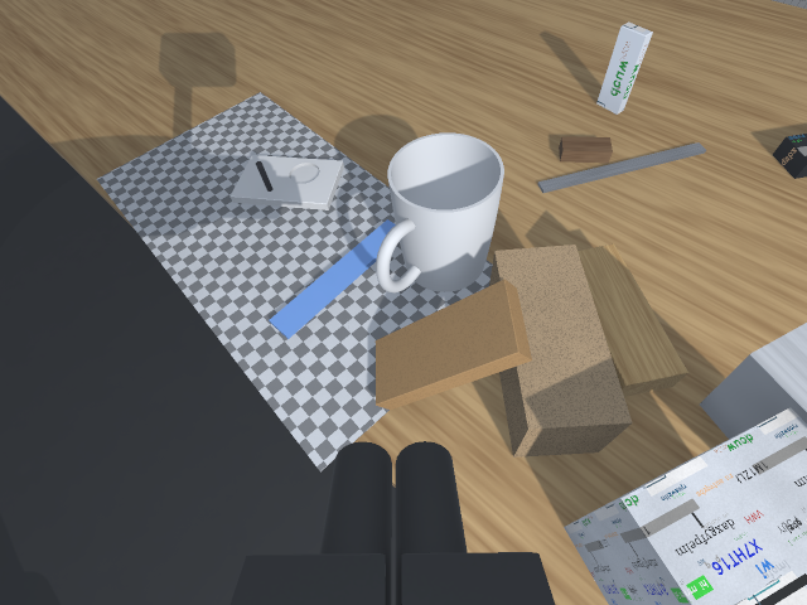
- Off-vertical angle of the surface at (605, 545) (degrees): 0
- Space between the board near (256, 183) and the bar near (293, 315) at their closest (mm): 59
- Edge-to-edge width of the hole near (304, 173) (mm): 32
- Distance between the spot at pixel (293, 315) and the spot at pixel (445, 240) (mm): 147
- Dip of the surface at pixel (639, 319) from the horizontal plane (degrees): 0
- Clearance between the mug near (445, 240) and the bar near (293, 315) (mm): 10
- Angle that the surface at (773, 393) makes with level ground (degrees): 71
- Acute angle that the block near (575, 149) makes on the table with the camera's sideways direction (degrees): 7
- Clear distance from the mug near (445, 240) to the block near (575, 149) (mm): 136
